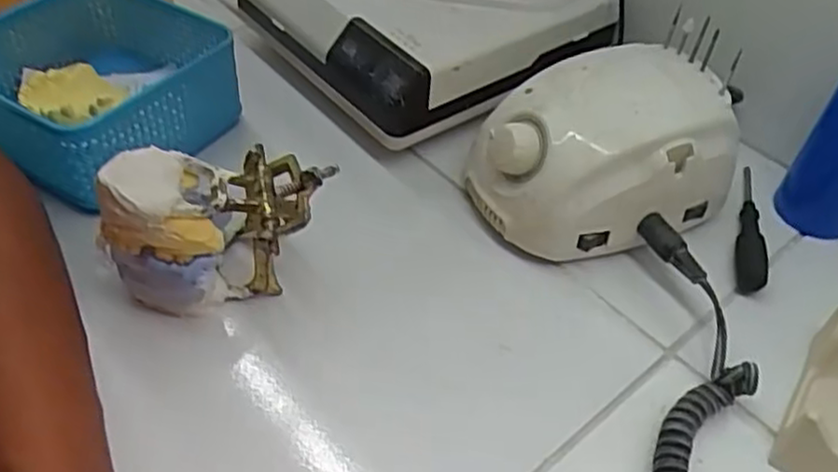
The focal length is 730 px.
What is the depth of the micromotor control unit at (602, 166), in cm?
42.5
